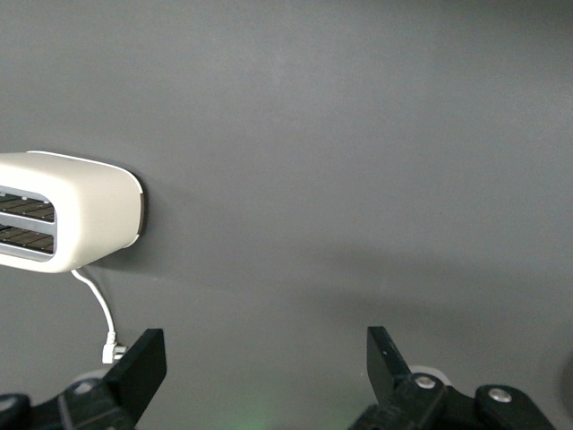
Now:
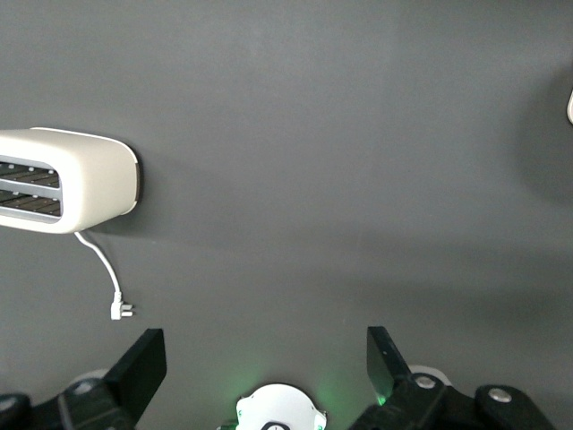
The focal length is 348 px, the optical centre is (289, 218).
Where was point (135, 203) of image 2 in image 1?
[137, 237]
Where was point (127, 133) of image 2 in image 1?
[133, 160]
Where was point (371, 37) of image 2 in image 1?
[404, 69]
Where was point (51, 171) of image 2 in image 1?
[46, 202]
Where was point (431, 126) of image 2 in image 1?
[466, 166]
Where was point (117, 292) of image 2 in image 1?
[111, 332]
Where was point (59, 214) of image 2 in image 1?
[52, 251]
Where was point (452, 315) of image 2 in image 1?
[484, 373]
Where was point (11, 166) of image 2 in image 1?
[2, 194]
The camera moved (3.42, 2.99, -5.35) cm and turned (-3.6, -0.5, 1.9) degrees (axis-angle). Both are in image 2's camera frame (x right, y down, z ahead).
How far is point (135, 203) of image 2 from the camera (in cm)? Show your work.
Match in image 1: (137, 237)
Lens distortion: small
With the camera's turn undone = (137, 237) rotated by (3.6, 0.5, -1.9) degrees = (141, 220)
Parallax in y = 220 - 203 = 17 px
Pixels from centre = 220 - 218 = 2 px
Depth = (focal length * move down - pixels from centre * move ahead) / parallax = (348 * 2.99 - 2 * (-5.35)) / 17 = (1040.52 - (-10.7)) / 17 = 1051.22 / 17 = 61.8 cm
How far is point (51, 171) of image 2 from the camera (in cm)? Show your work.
Match in image 1: (46, 202)
Lens distortion: small
With the camera's turn undone = (46, 202) rotated by (3.6, 0.5, -1.9) degrees = (49, 188)
Parallax in y = 188 - 171 = 17 px
Pixels from centre = 188 - 218 = -30 px
Depth = (focal length * move down - pixels from centre * move ahead) / parallax = (348 * 2.99 - (-30) * (-5.35)) / 17 = (1040.52 - 160.5) / 17 = 880.02 / 17 = 51.8 cm
